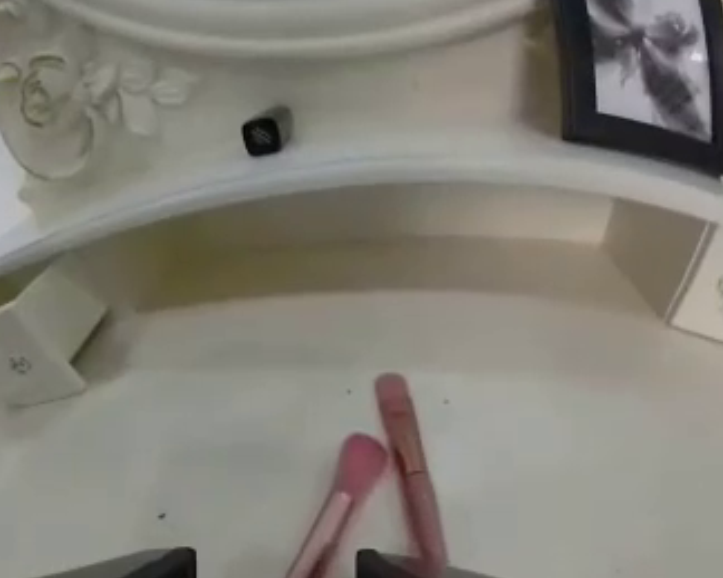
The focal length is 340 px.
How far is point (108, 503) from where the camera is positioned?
10.8 centimetres

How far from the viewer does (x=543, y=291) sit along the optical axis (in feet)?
0.780

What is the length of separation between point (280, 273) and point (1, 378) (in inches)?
8.90

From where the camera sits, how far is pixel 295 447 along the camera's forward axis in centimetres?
14.0

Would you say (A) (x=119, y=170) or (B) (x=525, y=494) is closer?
(B) (x=525, y=494)

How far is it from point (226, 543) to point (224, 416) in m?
0.068

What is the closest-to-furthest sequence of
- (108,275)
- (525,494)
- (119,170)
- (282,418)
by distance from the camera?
(525,494) → (282,418) → (108,275) → (119,170)

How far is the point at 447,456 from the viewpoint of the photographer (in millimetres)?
136

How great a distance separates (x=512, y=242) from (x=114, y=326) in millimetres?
342

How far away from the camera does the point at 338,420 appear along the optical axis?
153mm

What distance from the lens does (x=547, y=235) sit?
0.993 ft

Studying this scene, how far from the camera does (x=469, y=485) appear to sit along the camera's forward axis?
0.125 meters

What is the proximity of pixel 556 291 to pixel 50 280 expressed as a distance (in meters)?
0.351

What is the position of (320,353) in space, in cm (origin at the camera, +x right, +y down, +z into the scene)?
(-2.3, 3.7, 19.2)

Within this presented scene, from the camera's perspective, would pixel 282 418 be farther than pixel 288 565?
Yes

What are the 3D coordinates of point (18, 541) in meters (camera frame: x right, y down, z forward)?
(-0.172, 0.121, 0.081)

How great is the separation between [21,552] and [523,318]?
0.320m

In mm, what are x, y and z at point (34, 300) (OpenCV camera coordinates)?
(-205, -6, 154)

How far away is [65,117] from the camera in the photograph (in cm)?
22.2

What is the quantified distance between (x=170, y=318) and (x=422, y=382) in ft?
0.624

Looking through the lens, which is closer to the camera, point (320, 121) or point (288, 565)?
point (288, 565)

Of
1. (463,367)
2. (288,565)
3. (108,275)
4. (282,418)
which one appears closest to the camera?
(288,565)

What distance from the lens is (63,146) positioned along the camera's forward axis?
24.4cm
